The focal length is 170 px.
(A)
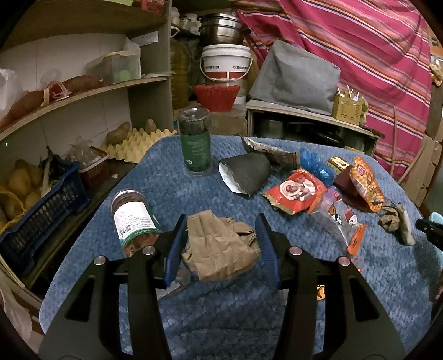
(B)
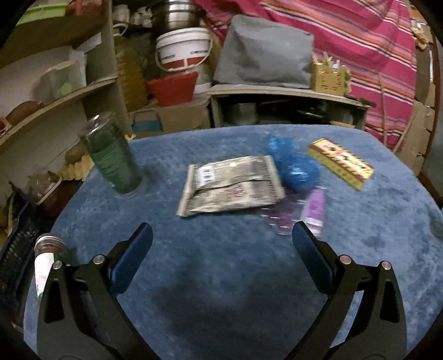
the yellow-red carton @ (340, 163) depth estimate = 22 cm.
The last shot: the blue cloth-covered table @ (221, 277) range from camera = 14 cm.
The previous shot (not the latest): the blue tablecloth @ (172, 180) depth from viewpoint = 32 cm.
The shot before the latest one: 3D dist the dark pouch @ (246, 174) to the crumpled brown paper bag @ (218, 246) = 20 cm.
